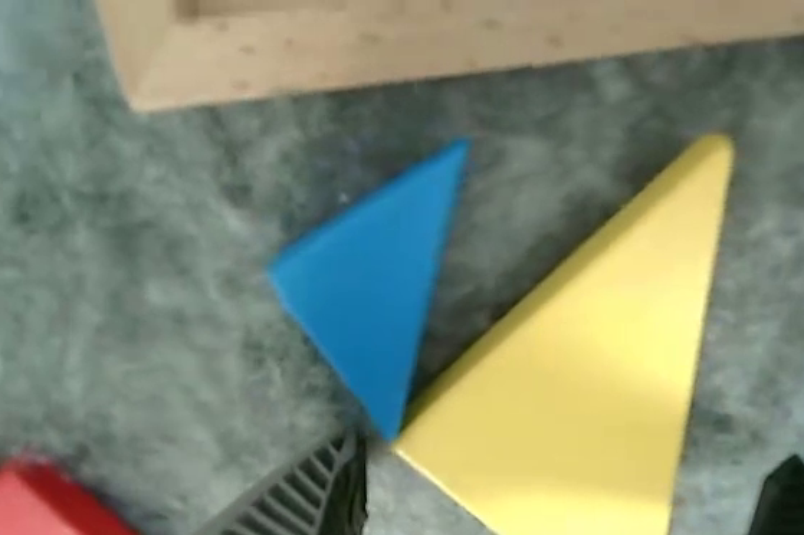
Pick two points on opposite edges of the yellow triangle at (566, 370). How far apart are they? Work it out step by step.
Actual span ≈ 3.7 cm
Edge pixels: (465, 353), (692, 392)
Span in pixels = sqrt((692 - 465)^2 + (392 - 353)^2) = 230 px
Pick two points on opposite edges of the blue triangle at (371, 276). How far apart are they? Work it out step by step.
Actual span ≈ 2.2 cm
Edge pixels: (281, 254), (431, 292)
Span in pixels = sqrt((431 - 281)^2 + (292 - 254)^2) = 155 px
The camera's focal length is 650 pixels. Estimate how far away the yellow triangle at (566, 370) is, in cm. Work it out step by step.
Depth = focal length * actual span / span in pixels = 650 * 3.7 / 230 = 10.5 cm
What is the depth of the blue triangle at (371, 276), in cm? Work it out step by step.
Depth = focal length * actual span / span in pixels = 650 * 2.2 / 155 = 9.2 cm
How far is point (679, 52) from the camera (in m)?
0.09
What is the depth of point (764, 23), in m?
0.08
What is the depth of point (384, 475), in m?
0.12
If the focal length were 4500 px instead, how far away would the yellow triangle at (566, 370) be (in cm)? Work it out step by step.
Depth = focal length * actual span / span in pixels = 4500 * 3.7 / 230 = 72.4 cm
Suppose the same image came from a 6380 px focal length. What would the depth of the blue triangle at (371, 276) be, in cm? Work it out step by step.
Depth = focal length * actual span / span in pixels = 6380 * 2.2 / 155 = 90.6 cm
